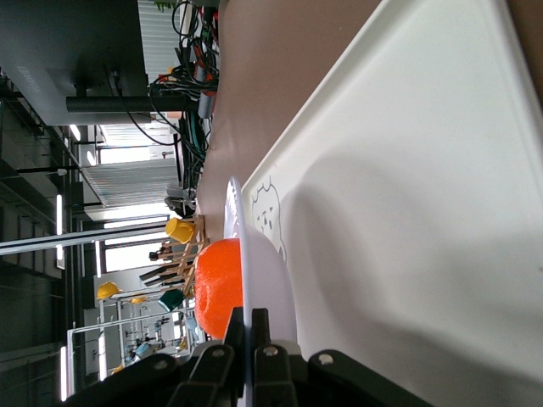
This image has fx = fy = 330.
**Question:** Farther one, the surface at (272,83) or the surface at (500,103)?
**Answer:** the surface at (272,83)

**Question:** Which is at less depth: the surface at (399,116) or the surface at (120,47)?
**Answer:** the surface at (399,116)

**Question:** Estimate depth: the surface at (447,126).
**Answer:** 127 millimeters

